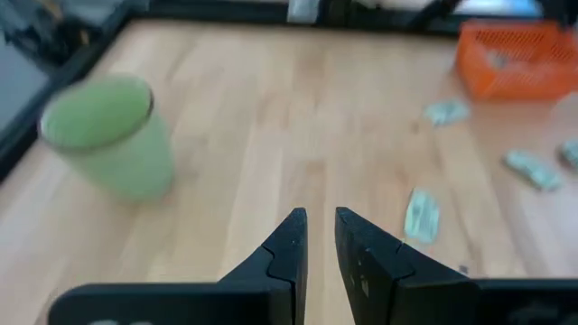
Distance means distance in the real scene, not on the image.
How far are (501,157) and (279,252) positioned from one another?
0.38 metres

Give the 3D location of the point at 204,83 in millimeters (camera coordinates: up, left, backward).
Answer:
(118, 125, -420)

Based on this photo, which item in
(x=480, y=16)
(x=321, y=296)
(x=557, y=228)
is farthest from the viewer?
(x=480, y=16)

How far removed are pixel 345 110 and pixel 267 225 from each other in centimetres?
19.3

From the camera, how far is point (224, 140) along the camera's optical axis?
1.168 ft

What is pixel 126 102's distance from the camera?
0.886 feet

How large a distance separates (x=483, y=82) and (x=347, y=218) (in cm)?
40.5

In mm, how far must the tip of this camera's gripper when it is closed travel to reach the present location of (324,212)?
195

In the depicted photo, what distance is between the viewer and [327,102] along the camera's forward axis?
15.81 inches

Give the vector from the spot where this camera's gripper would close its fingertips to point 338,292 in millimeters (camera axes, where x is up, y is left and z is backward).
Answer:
(-91, -31, -145)

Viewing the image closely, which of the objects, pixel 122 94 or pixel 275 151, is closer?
pixel 122 94

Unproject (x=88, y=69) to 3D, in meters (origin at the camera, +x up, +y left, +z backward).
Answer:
(0.142, 0.298, -0.426)

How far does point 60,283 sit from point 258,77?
0.33 m

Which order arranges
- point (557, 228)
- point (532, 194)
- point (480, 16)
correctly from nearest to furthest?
point (557, 228), point (532, 194), point (480, 16)

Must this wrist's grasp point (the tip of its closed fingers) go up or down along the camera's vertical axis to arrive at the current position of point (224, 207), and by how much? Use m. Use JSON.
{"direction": "down", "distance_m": 0.024}

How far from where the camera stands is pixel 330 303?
24.8 cm

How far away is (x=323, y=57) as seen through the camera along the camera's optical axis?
0.47m

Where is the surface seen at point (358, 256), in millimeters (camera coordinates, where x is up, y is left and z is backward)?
(-25, -18, -79)

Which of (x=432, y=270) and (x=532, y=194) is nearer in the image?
(x=432, y=270)

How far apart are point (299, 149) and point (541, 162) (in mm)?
289

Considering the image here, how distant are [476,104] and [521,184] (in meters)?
0.13

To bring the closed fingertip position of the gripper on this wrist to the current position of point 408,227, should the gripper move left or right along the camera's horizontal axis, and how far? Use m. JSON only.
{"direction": "right", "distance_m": 0.107}

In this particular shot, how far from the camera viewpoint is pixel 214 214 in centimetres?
29.7

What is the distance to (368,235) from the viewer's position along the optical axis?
8.0 cm

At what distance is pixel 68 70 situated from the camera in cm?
40.4

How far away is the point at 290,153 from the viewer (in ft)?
1.14

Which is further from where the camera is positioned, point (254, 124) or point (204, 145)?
point (254, 124)
